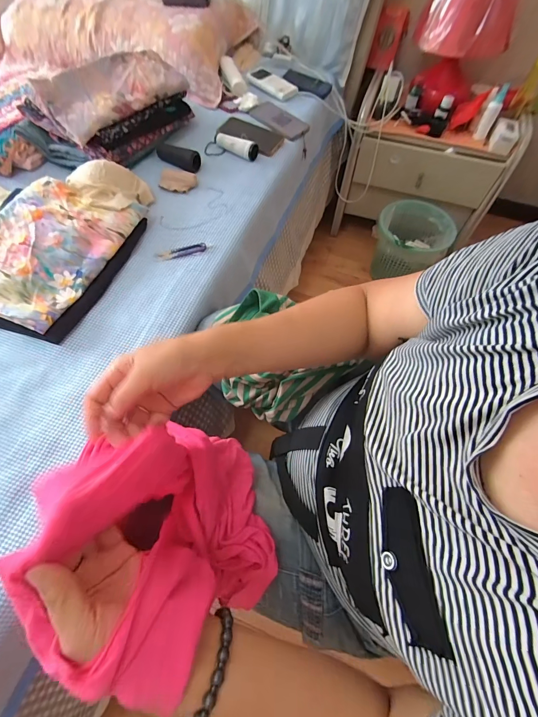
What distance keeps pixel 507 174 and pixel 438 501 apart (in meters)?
1.20

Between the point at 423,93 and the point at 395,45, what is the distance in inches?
9.93

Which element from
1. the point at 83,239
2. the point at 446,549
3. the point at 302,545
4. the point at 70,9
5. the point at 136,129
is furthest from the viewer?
the point at 70,9

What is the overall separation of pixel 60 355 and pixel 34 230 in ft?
0.79

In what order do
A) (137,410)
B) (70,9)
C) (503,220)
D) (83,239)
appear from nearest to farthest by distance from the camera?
(137,410) → (83,239) → (70,9) → (503,220)

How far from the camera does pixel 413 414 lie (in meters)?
0.27

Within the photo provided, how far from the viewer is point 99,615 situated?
211mm

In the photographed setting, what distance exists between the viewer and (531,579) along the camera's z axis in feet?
0.57

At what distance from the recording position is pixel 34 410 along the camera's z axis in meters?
0.47

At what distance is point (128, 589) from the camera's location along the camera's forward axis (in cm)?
25.2

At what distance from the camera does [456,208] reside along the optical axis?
3.619 feet

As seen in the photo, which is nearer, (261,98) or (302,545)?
(302,545)

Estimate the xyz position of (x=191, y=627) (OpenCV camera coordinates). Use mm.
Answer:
(-58, 204, 241)

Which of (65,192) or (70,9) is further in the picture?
(70,9)

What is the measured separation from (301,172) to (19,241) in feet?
2.32

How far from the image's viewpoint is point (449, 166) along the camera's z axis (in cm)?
101.1

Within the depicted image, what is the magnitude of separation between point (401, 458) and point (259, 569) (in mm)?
234

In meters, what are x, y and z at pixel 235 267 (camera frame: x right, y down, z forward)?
(-0.068, -0.186, 0.647)

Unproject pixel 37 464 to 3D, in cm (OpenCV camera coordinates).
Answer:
(-31.8, 14.5, 43.6)

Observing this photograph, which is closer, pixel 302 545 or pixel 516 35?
pixel 302 545

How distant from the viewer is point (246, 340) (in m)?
0.34

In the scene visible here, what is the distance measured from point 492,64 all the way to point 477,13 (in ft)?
0.79

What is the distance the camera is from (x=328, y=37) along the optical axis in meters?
0.94
